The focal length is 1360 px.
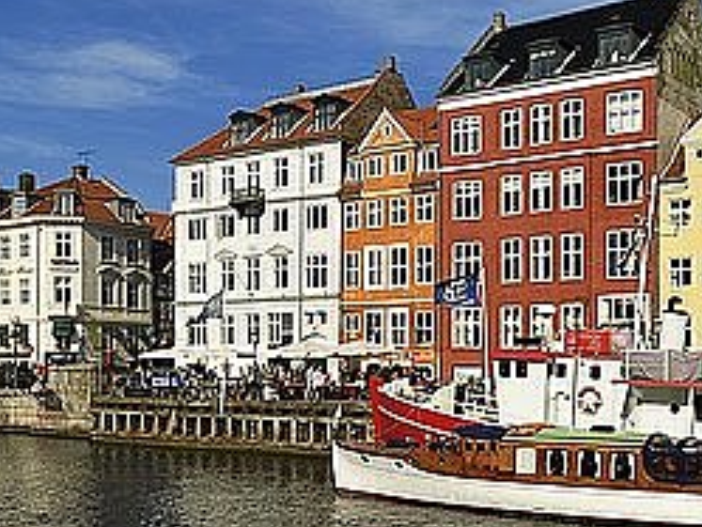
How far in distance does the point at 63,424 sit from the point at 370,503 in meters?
35.1

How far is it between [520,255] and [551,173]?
14.6 ft

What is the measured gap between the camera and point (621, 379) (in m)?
46.3

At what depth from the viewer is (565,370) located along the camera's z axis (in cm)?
4798

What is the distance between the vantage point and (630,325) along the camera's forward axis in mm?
60049

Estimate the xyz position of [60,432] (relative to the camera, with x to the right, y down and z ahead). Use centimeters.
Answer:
(-1640, 954, 7888)

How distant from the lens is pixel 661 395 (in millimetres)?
45556

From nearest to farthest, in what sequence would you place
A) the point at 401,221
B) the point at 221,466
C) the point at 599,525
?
the point at 599,525, the point at 221,466, the point at 401,221

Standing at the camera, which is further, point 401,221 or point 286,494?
point 401,221

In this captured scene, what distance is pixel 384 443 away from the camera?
5266 centimetres

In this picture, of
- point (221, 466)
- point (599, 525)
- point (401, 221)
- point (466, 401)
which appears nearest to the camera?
point (599, 525)

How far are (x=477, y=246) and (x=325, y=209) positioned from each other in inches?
457

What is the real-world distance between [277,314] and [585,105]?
23.9 metres

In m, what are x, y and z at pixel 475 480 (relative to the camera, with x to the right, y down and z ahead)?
(4.12, 7.16, 45.24)

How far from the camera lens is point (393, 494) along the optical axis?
158 ft

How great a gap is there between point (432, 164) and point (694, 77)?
1501 centimetres

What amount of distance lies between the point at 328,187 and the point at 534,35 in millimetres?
15031

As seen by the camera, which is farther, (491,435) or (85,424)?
(85,424)

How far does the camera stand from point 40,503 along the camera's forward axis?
2017 inches

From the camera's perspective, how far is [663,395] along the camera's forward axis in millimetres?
45519

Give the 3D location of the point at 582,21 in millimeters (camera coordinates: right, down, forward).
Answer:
(12032, -12609, 69633)

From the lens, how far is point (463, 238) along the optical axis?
70621 mm

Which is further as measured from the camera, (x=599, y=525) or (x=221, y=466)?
(x=221, y=466)
